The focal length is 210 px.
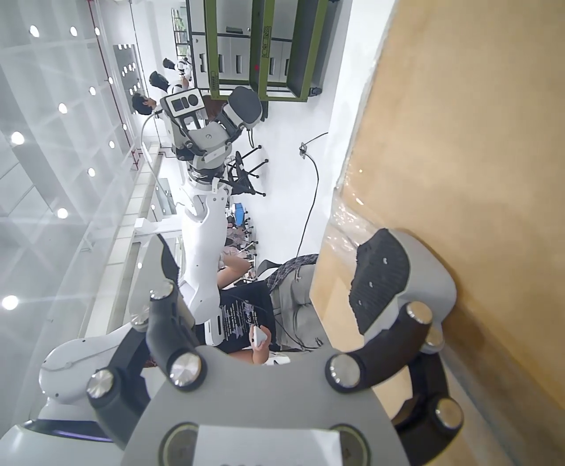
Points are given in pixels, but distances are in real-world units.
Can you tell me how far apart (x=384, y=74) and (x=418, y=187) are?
0.166 ft

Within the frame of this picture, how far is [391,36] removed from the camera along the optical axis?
0.077 m

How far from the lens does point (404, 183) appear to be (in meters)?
0.086

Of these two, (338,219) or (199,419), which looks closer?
(199,419)

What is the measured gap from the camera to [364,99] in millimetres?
97

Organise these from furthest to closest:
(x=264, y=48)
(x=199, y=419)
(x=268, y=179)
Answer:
1. (x=268, y=179)
2. (x=264, y=48)
3. (x=199, y=419)

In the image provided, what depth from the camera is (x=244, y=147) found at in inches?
145.27

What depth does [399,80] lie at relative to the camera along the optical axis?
0.263 feet

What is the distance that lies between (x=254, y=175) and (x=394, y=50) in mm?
3529

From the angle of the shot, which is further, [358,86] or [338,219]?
[358,86]

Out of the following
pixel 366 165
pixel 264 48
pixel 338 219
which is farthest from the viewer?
pixel 264 48

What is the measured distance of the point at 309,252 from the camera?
2100mm

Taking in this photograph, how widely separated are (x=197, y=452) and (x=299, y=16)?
1.884m

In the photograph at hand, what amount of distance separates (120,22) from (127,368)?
7.494 meters

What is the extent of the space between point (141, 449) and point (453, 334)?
0.102 m

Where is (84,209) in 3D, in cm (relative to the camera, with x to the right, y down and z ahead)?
(-413.9, -35.8, 432.2)

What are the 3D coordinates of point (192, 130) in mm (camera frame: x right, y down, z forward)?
(-126, -143, 308)

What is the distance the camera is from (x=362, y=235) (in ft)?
0.401

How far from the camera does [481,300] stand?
0.063 m

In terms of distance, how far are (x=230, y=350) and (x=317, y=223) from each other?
4.237ft

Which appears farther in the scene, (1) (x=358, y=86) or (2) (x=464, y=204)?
(1) (x=358, y=86)

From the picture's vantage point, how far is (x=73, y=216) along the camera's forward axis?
4.049 meters

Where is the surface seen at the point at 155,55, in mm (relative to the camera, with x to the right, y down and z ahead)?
(-2963, -4179, 4830)
